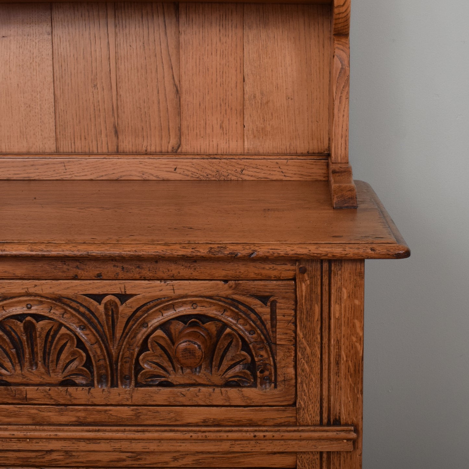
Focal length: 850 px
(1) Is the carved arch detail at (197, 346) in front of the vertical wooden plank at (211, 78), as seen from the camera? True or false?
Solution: True
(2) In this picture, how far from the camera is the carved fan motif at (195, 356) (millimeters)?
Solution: It's roughly 1001 mm from the lens.
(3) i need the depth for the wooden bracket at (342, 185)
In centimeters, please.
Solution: The depth is 114.0 cm.
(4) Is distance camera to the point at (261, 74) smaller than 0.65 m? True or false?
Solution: False
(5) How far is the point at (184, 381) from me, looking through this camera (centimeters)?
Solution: Somewhere near 103.3 cm.
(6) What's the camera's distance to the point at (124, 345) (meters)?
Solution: Around 1.025 m.
